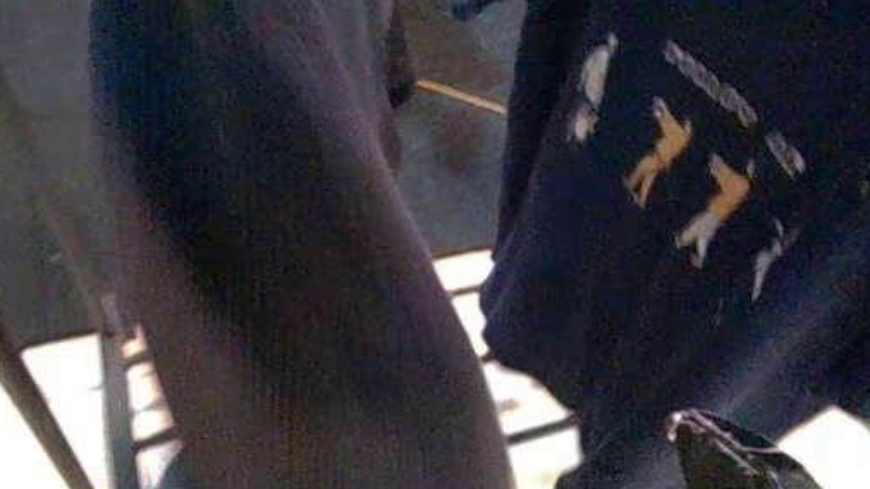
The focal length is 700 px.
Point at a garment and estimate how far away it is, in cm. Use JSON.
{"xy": [695, 255], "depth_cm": 44.6}
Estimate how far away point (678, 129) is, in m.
0.438
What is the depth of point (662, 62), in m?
0.433
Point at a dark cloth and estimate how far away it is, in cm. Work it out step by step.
Pixel: (320, 372)
Edges: (156, 358), (443, 297)
Size in pixels = sqrt((443 - 156)**2 + (358 - 297)**2) = 293 px
Physical size ~ 3.5 cm
Depth = focal length * physical size / size in pixels = 700 * 3.5 / 293 = 8.4 cm
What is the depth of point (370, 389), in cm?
8.6
